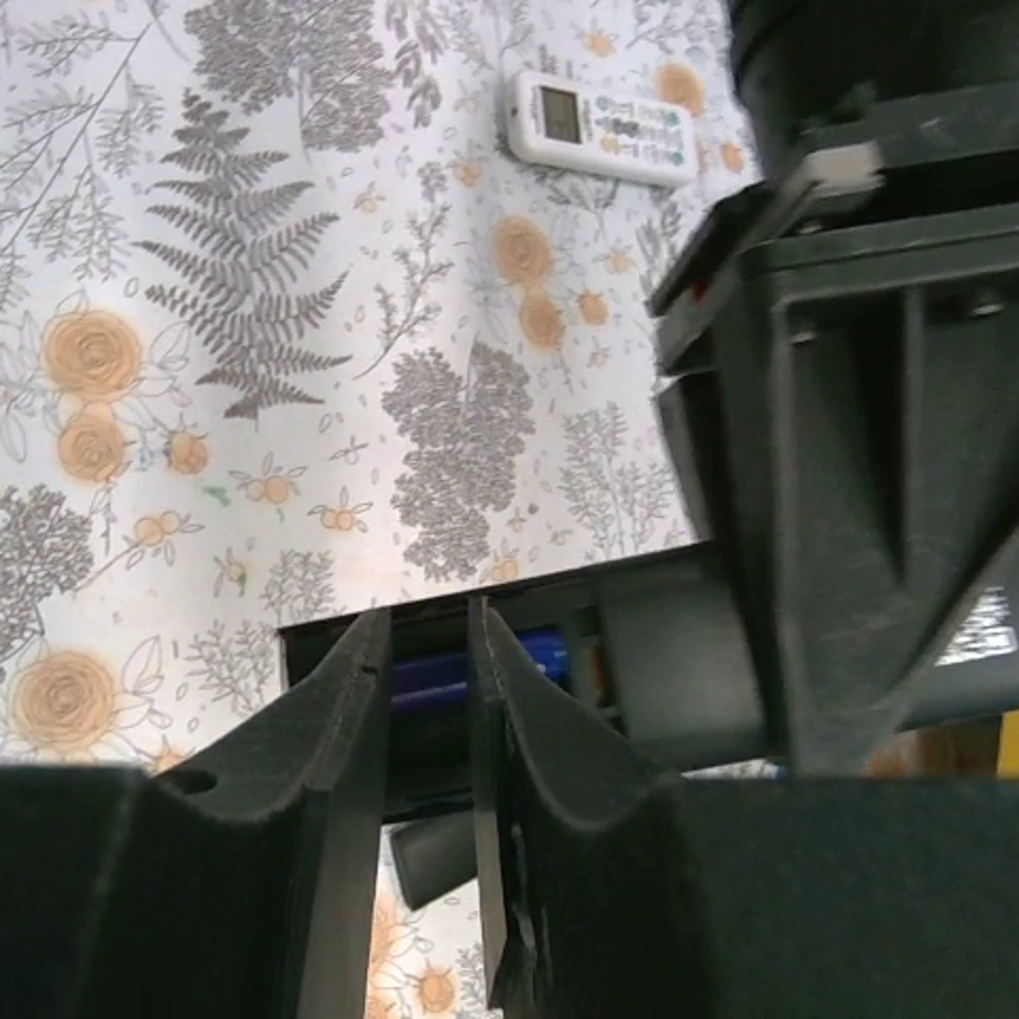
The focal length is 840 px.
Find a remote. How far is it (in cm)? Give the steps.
Location: (570, 126)
Endpoints: (593, 173), (611, 94)
Size in the image = sqrt((611 - 593)^2 + (173 - 94)^2) = 81 px
Actual size ≈ 4.9 cm
Depth = focal length * actual size / size in the image = 840 * 4.9 / 81 = 50.8 cm
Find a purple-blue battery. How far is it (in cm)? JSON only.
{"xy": [427, 680], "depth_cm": 14.7}
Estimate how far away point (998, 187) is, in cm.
12.7
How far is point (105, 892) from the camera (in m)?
0.03
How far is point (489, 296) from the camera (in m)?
0.45
